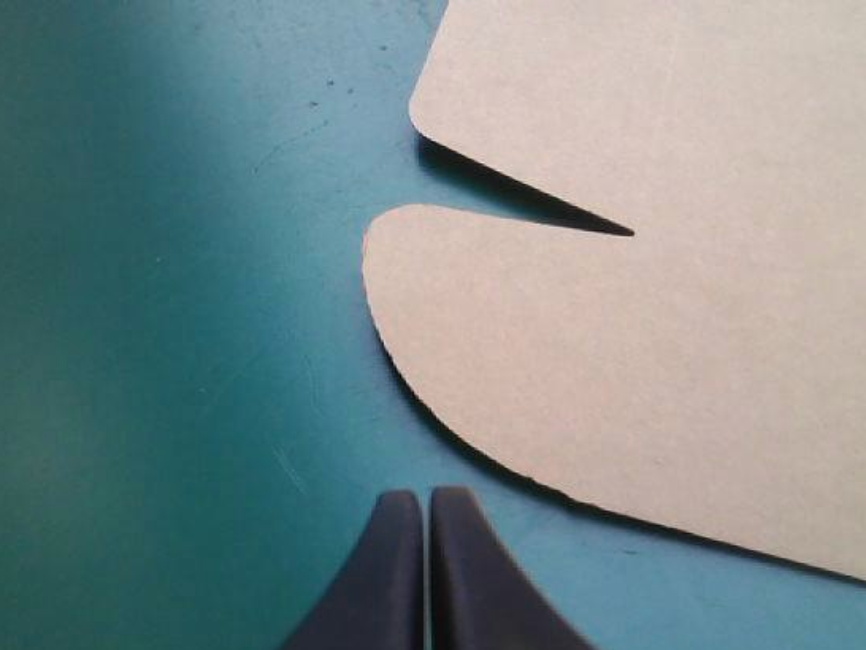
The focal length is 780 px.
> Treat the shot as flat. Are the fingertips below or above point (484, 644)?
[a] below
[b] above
[b]
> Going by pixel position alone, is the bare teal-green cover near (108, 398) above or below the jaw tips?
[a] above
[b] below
[a]
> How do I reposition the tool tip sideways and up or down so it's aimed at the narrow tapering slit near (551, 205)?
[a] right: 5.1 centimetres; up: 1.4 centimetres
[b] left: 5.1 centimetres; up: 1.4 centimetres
[a]
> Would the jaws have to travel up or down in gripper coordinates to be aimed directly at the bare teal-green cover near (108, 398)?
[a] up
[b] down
[b]
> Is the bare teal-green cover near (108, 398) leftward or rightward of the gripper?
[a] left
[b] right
[a]
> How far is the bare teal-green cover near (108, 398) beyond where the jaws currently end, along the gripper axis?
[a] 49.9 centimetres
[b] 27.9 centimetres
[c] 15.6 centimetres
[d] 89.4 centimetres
[c]
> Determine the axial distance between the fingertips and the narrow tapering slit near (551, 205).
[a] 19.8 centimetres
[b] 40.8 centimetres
[a]
